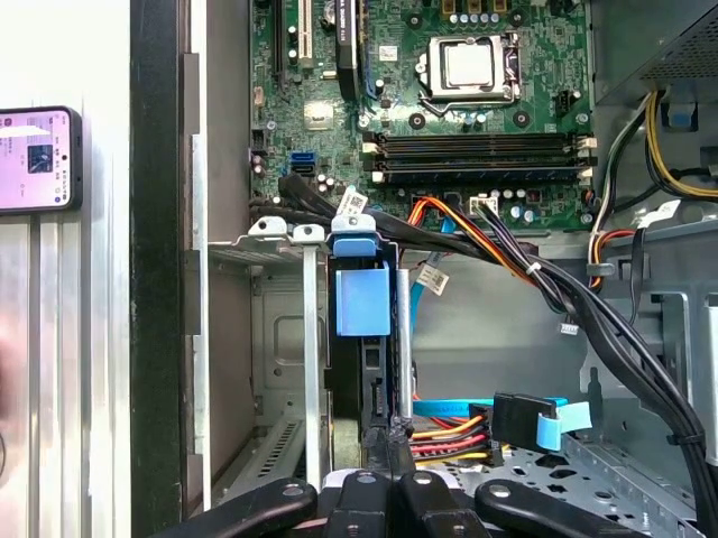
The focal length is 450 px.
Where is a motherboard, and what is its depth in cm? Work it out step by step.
Position in the image: (454, 101)
Endpoints: (252, 116), (590, 116)
Size in pixels = 590 - 252 = 338 px
True size ≈ 24.3 cm
Distance = focal length * true size / size in pixels = 450 * 24.3 / 338 = 32.4 cm
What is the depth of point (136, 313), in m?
0.160
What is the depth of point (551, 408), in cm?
11.7
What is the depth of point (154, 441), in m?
0.158
